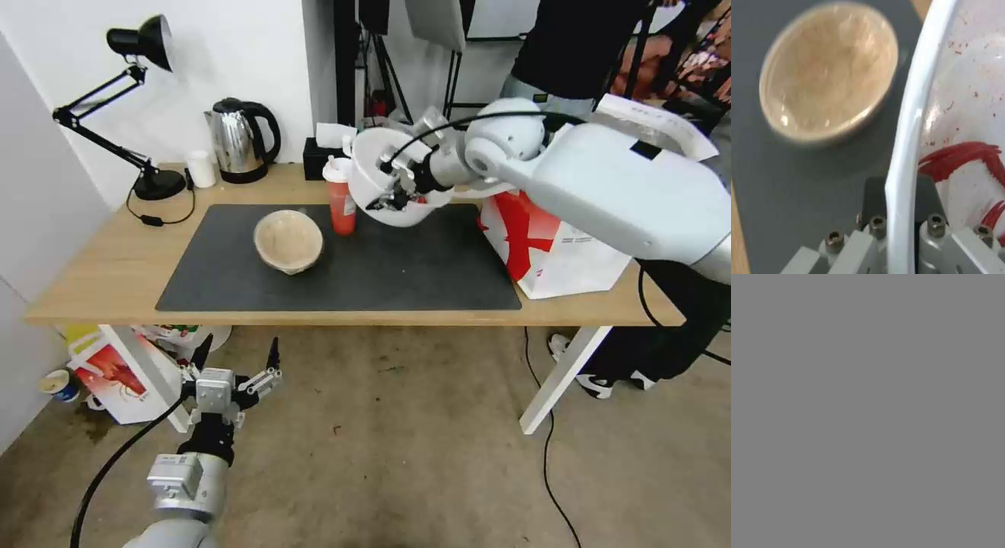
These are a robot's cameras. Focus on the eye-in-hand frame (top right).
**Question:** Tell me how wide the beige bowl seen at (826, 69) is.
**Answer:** 15.6 centimetres

